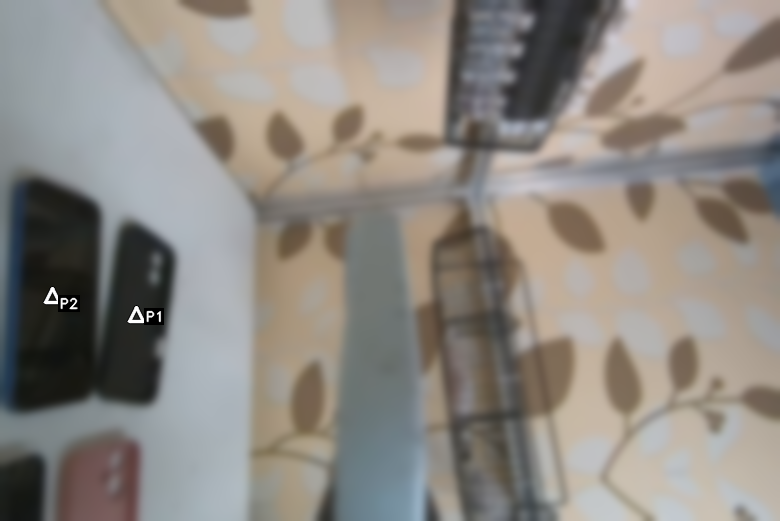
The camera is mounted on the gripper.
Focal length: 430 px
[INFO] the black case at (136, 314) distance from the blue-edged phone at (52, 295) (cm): 10
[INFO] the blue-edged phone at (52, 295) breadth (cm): 7
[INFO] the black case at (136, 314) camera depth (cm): 40
